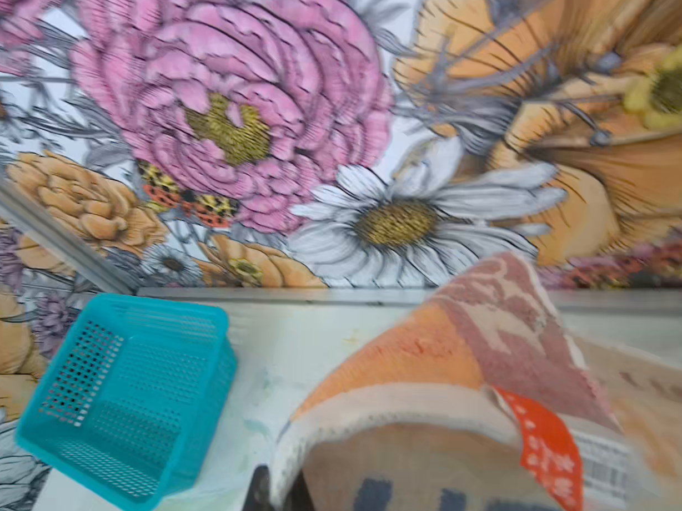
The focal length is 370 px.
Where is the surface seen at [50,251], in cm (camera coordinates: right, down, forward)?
(-57.1, -0.8, 64.9)

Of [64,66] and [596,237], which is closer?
[64,66]

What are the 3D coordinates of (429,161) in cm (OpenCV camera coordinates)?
(8.6, -8.8, 40.6)

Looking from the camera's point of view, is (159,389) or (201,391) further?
(159,389)

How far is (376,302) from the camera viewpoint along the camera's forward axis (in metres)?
0.595

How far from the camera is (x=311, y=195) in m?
0.473

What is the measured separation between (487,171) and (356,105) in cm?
14.6

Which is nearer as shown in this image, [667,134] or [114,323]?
[667,134]

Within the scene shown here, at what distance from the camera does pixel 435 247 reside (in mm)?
511

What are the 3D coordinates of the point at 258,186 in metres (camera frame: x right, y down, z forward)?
(-0.110, -0.082, 0.478)

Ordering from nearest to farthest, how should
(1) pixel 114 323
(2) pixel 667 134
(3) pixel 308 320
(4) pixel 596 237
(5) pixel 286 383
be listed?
1. (2) pixel 667 134
2. (4) pixel 596 237
3. (5) pixel 286 383
4. (3) pixel 308 320
5. (1) pixel 114 323

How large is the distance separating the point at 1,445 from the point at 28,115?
53.4 cm

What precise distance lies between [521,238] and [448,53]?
0.234 m

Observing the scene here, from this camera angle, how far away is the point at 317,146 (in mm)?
411

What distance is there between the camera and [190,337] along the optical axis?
2.019 ft

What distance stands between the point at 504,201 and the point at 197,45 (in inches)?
13.49

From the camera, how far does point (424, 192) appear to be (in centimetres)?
43.9

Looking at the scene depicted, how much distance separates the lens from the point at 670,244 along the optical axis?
0.445m

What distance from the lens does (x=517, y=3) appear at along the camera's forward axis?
0.952 feet

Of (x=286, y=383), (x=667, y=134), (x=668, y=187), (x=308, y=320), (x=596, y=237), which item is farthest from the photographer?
(x=308, y=320)

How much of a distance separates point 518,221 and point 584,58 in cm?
17.2

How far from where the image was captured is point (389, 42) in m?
0.320

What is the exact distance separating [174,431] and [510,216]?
548mm
